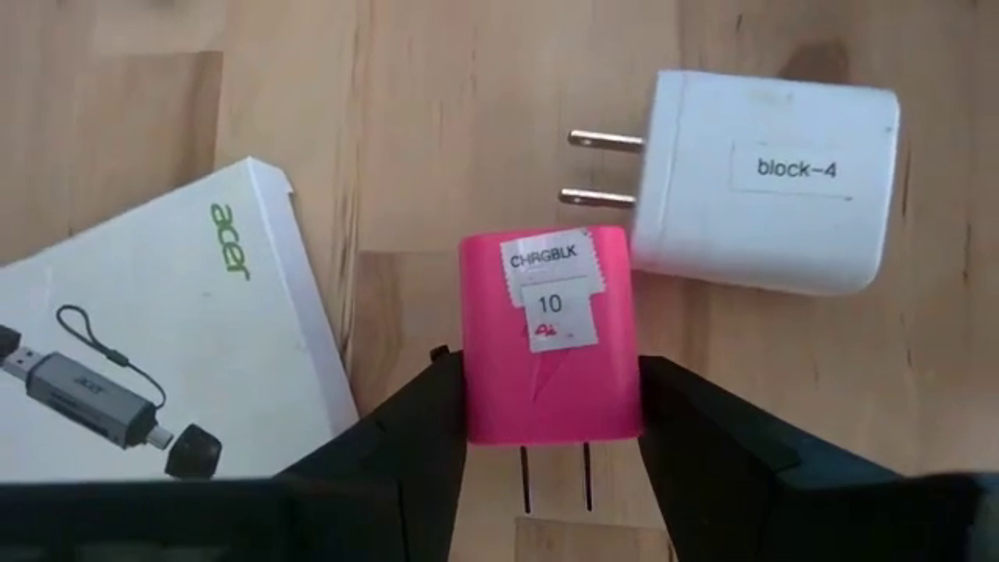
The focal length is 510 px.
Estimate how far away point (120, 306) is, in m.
0.121
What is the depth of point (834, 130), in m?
0.092
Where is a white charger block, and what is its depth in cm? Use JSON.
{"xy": [768, 170], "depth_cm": 9.3}
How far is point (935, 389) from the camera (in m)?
0.109
